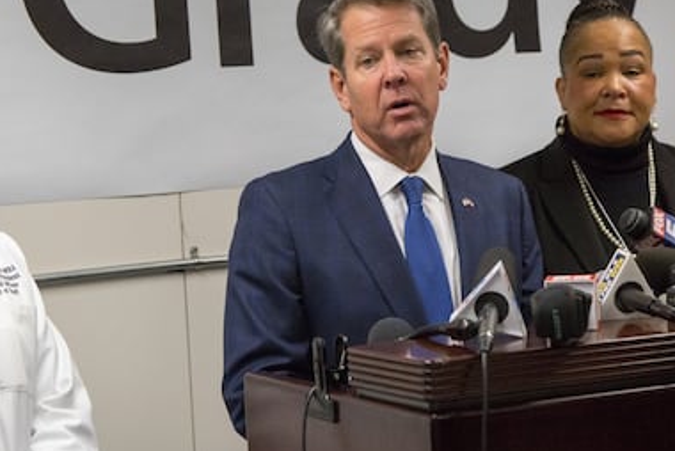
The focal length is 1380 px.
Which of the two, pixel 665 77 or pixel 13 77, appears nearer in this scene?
pixel 13 77

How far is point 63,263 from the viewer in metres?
3.47

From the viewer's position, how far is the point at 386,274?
2592 mm

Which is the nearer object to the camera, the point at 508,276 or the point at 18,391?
the point at 508,276

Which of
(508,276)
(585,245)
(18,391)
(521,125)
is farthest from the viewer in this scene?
(521,125)

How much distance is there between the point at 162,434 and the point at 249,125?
2.80ft

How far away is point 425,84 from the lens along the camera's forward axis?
2741mm

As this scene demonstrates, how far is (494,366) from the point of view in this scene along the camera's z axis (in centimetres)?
180

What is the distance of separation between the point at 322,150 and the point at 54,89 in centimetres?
79

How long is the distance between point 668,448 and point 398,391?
39cm

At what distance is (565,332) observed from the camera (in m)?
1.83

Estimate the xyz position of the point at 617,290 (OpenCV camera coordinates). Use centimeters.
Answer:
(43, 10, 213)

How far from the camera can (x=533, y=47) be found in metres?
4.10

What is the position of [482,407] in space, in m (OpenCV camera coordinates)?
(0.18, 0.23, 1.79)

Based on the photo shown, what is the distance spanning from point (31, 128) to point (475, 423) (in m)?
1.95

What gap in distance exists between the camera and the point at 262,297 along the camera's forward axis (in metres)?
2.59

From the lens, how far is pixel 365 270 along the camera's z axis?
2599 millimetres

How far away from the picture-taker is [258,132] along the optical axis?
3.73 m

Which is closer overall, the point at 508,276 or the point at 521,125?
the point at 508,276

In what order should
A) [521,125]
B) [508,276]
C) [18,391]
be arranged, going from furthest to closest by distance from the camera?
[521,125], [18,391], [508,276]

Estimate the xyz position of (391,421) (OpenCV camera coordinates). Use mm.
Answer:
(71, 258, 1833)

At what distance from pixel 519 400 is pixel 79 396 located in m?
1.26

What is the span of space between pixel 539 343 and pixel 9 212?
1.86 metres
